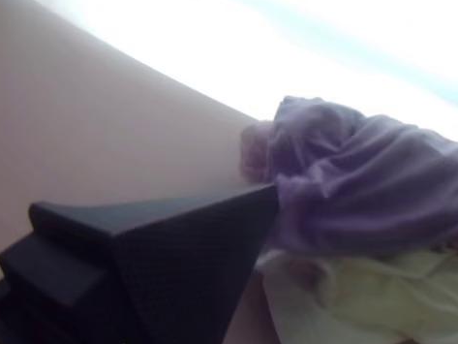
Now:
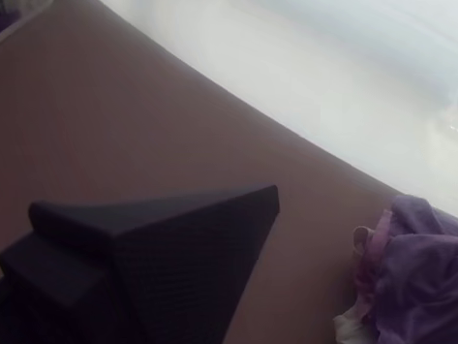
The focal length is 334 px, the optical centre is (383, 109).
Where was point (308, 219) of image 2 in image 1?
[191, 144]
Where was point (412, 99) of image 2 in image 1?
[293, 51]
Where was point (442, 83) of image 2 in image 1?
[321, 28]
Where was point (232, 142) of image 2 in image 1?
[118, 81]
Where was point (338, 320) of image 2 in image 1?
hidden
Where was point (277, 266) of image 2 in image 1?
[155, 181]
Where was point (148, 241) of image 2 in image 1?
on the gripper
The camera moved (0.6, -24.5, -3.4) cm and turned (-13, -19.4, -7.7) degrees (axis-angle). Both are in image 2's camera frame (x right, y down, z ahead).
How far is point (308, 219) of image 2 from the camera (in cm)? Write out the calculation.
Same point in image 1: (191, 144)
Lens distortion: too large to triangulate
Depth: about 48.6 cm
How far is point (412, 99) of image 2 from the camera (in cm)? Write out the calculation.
Same point in image 1: (293, 51)
Lens distortion: small
With the camera's turn undone = (293, 51) rotated by (13, 19.4, 7.7) degrees = (420, -34)
Disparity in y = -34 - 99 = -133 px
Pixels from centre = -34 - 109 = -143 px
Depth = (focal length * move down - pixels from centre * move ahead) / disparity = (334 * (-24.5) - (-143) * (-3.4)) / (-133) = (-8183 - 486.2) / (-133) = -8669.2 / (-133) = 65.2 cm
